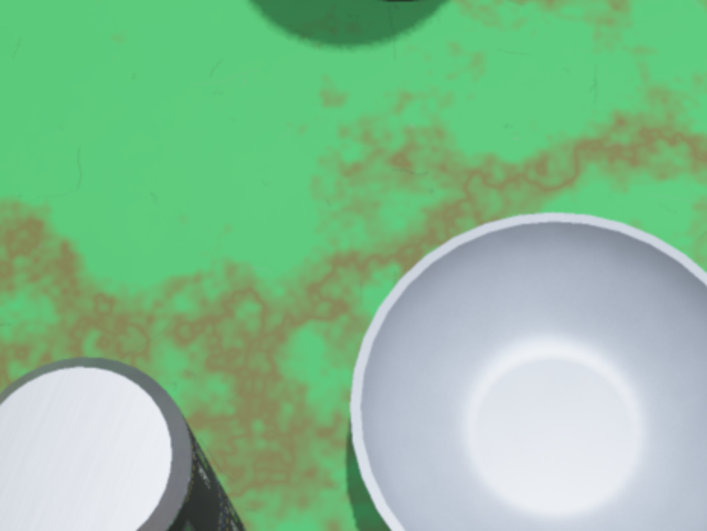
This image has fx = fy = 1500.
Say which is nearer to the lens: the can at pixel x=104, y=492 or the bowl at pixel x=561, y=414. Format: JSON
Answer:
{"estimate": "can"}
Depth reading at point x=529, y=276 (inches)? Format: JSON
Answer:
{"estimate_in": 19}
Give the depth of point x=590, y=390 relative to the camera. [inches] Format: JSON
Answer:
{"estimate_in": 19}
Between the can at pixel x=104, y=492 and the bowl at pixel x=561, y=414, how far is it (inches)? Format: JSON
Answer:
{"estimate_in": 7}
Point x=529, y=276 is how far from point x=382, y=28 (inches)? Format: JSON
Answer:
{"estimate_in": 5}
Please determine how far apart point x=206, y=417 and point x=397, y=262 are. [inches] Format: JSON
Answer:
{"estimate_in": 3}
